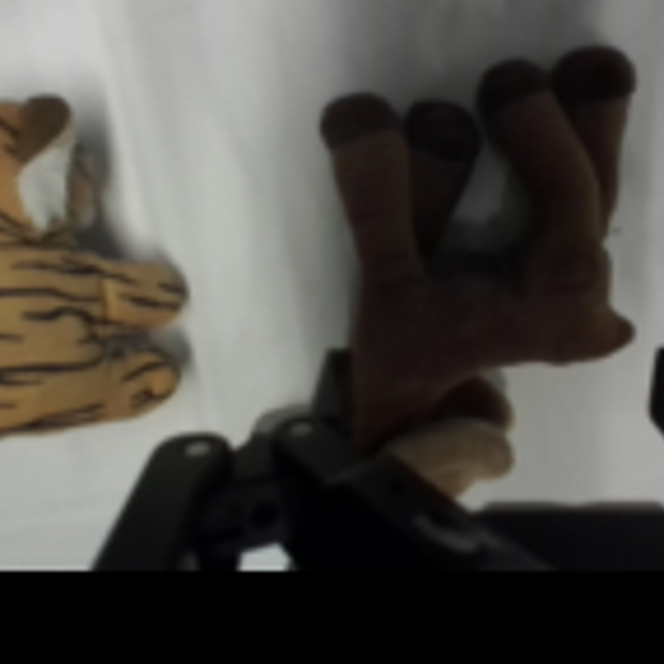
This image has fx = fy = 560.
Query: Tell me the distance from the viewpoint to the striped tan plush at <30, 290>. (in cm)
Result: 22.3 cm
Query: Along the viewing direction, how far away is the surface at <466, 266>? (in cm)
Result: 23.1 cm
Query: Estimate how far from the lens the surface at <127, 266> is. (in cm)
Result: 24.9 cm
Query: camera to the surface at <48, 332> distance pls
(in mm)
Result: 227 mm
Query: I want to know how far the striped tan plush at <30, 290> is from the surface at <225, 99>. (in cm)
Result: 10.7 cm
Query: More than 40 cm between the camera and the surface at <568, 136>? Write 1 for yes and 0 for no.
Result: 0
